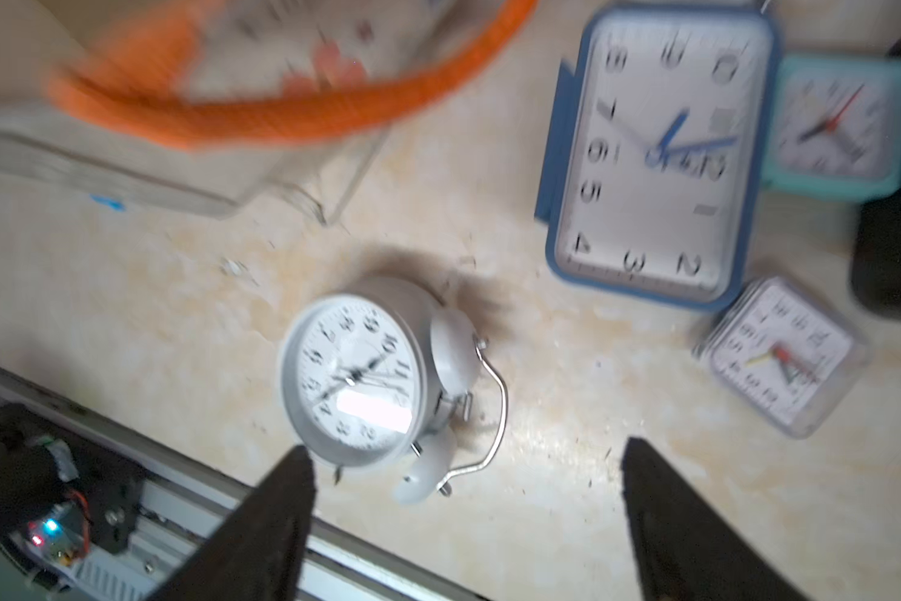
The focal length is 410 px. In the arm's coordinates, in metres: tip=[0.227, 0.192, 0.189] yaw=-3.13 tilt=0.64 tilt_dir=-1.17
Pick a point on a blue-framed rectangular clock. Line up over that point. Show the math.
Blue-framed rectangular clock: pixel (659, 154)
Spot straight below the gripper: (535, 360)
Offset right in the image ≈ 0.072 m
Offset up in the image ≈ 0.113 m
Image right, in the arm's axes = (cos(yaw), sin(yaw)) = (cos(-3.13), sin(-3.13)) = (-1.000, -0.012)
Image up, in the arm's axes = (-sin(yaw), cos(yaw)) = (0.012, -1.000)
Move = offset right · image right + offset up · image up = 0.072 · (-1.000, -0.012) + 0.113 · (0.012, -1.000) = (-0.071, -0.114) m
New position = tip + move = (0.227, 0.192) + (-0.071, -0.114) = (0.156, 0.078) m
Distance to move = √((-0.071)² + (-0.114)²) = 0.134 m
Already lined up (within 0.02 m)? 0.134 ≥ 0.02, so no
